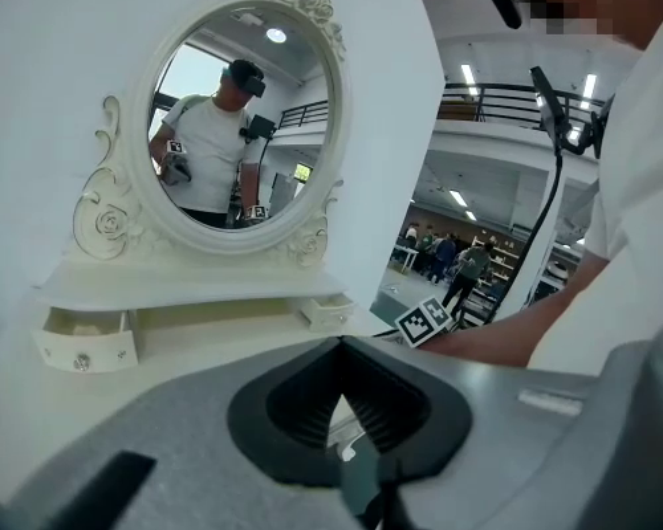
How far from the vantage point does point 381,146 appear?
740mm

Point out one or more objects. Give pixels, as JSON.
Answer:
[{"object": "oval mirror", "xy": [241, 125]}]

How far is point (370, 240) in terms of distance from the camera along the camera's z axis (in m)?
0.98

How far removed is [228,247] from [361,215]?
0.56m

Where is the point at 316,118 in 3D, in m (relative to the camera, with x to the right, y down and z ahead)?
(-0.047, -0.441, 0.509)

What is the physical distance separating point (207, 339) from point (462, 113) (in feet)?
15.48

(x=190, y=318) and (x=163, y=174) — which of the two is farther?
(x=190, y=318)

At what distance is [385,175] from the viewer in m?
0.85

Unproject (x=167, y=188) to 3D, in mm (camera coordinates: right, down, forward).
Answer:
(-351, -155, 338)

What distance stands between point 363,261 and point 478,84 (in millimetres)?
4223

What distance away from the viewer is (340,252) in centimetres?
84.0

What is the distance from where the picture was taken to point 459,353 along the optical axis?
304 millimetres

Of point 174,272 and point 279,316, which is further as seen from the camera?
point 279,316

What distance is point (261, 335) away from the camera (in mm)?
465

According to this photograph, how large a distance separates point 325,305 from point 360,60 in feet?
2.76

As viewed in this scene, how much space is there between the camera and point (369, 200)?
0.83 metres

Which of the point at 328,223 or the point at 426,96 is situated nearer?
the point at 328,223

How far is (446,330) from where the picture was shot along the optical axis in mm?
349
